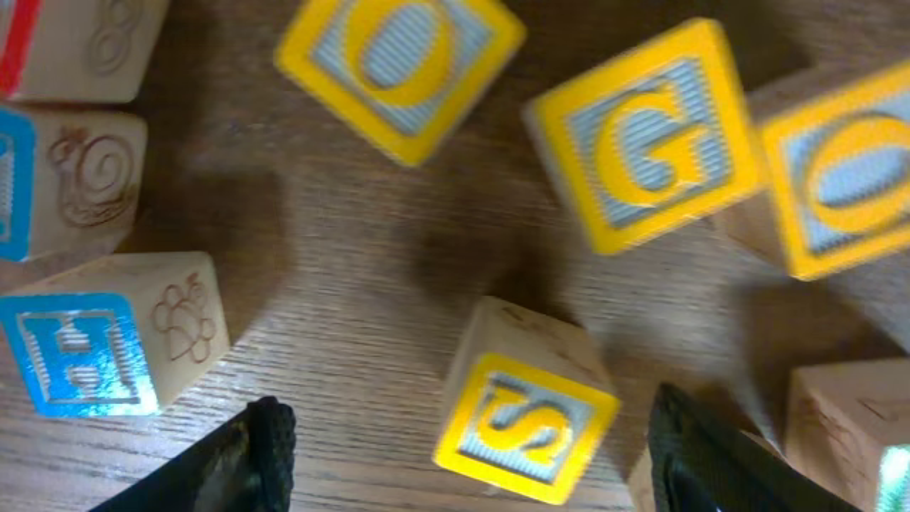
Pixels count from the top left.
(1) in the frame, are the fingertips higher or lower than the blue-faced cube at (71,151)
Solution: In the frame, the fingertips appear lower than the blue-faced cube at (71,151).
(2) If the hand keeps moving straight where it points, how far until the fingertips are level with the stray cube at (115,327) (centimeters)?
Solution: 0.9 centimeters.
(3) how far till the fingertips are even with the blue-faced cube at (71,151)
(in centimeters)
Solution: Close to 2.4 centimeters.
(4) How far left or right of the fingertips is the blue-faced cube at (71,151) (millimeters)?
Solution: 79 millimeters left, approximately.
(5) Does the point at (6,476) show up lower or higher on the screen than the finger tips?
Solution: The point at (6,476) is lower in the picture.
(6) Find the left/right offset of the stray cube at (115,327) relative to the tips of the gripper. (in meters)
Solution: 0.071 meters left, roughly.
